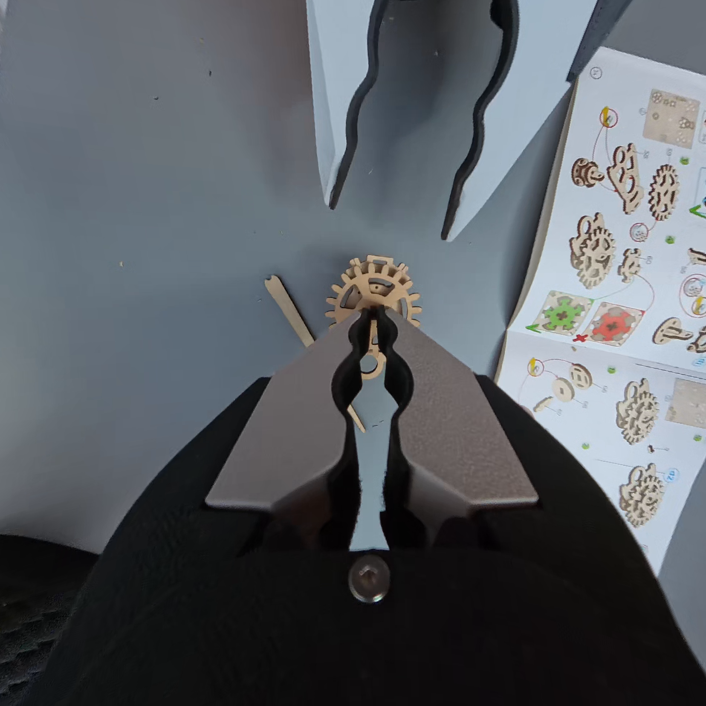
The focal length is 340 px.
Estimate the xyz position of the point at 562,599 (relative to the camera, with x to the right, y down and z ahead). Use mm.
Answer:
(29, 34, 47)

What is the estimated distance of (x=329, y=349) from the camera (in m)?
0.107

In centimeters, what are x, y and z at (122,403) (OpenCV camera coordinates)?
(-13.3, 2.8, 21.2)

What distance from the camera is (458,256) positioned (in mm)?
188

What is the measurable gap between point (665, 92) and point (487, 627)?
255mm

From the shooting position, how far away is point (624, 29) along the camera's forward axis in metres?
0.161

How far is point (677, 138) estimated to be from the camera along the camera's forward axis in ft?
0.539

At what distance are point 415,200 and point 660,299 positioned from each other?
142mm

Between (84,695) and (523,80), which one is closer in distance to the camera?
(84,695)

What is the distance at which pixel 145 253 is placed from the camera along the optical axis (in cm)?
19.4

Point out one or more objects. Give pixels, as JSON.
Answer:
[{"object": "small wooden pin", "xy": [374, 334]}]

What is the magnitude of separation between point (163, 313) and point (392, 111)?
16.6 cm

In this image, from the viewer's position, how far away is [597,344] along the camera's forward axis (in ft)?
0.622

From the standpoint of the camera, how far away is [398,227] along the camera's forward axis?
18.6 centimetres

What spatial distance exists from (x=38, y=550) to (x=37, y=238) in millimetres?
185

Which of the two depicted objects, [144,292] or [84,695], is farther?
[144,292]

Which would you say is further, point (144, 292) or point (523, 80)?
point (144, 292)

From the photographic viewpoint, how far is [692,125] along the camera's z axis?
16.4cm
